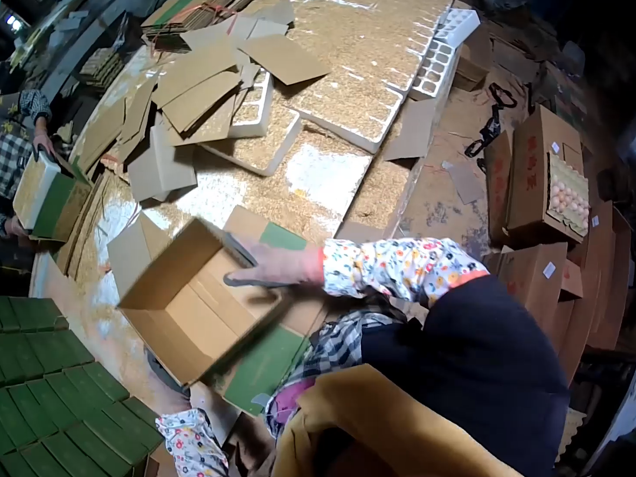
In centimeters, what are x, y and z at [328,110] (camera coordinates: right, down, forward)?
(2.8, -32.4, 61.9)

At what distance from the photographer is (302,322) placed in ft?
1.778

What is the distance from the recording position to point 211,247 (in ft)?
1.753

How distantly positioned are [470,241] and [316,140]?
1.147 m

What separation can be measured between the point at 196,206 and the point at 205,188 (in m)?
0.057

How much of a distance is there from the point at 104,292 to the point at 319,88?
2.952 ft

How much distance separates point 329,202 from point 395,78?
403 millimetres

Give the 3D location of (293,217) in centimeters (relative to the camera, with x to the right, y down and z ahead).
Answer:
(-6.0, -5.0, 65.2)

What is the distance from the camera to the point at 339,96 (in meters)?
0.620

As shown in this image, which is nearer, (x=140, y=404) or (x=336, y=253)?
(x=336, y=253)

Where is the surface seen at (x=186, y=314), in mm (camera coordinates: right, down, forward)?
(-290, 166, 522)

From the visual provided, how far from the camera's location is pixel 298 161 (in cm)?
67.7

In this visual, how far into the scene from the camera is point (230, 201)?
67.6 centimetres

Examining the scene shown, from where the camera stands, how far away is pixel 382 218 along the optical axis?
783 millimetres

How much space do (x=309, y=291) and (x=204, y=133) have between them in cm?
41.8

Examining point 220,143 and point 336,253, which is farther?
point 220,143

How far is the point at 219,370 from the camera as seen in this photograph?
52.7 cm

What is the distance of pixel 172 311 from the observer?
0.524 metres

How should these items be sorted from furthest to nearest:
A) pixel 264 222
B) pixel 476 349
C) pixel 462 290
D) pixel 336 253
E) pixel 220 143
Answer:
1. pixel 220 143
2. pixel 264 222
3. pixel 336 253
4. pixel 462 290
5. pixel 476 349

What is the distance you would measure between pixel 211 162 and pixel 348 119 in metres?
0.388

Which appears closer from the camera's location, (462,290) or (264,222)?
(462,290)

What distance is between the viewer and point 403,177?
0.786 meters

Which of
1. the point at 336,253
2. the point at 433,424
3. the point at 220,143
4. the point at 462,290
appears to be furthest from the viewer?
the point at 220,143
